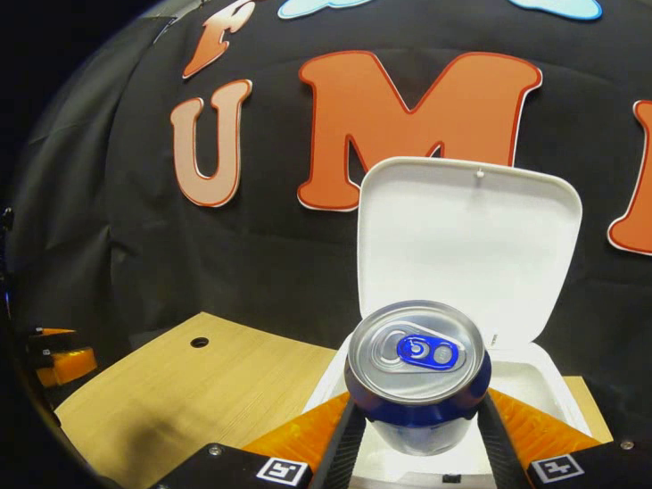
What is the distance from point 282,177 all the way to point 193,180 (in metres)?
0.273

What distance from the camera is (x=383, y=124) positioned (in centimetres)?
36.7

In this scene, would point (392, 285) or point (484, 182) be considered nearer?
point (484, 182)

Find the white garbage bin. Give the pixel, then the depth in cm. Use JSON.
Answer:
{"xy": [548, 393], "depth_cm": 14.7}

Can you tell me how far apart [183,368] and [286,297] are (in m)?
0.325

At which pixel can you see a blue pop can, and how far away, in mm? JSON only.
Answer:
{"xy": [418, 371], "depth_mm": 89}

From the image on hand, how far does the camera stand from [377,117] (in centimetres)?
36.6

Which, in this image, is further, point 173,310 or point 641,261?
point 173,310

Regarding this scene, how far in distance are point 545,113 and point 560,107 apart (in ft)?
0.088

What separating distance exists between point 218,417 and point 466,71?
0.729 meters

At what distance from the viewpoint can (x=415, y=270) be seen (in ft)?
0.791

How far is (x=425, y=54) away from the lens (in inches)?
11.80

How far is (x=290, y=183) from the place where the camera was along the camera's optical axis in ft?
1.587

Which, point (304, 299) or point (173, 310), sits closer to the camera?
point (304, 299)

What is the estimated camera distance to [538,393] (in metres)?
0.160

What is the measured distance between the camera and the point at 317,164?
1.450ft

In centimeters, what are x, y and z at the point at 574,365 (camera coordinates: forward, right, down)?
(35.2, 47.2, 27.1)

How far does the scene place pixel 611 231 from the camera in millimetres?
255

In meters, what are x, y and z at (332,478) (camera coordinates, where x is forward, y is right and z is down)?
(0.066, -0.007, 0.087)
